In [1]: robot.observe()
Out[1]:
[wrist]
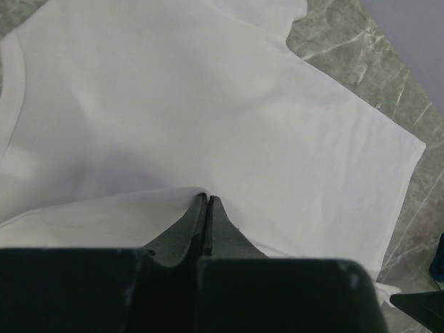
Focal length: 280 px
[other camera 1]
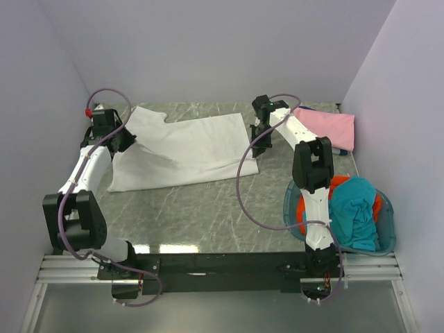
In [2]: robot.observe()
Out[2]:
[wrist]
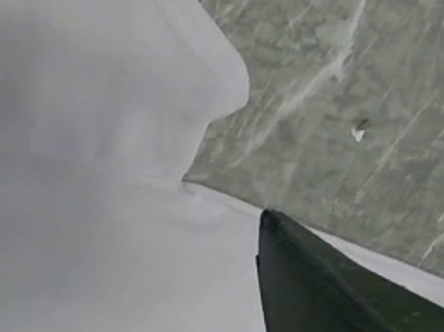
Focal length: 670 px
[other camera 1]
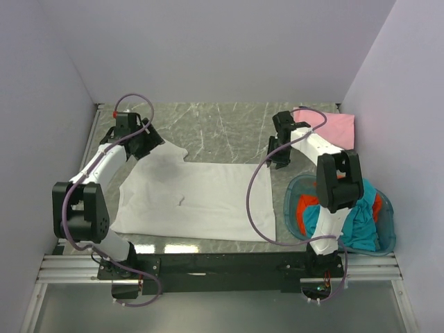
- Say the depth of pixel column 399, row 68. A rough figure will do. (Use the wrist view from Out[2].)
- approximately 360 millimeters
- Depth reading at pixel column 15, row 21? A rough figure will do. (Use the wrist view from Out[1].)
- approximately 217 millimeters
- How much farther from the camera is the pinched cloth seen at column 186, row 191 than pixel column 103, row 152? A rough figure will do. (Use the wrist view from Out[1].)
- approximately 44 millimeters
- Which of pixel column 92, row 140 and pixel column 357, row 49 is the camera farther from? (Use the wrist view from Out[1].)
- pixel column 357, row 49
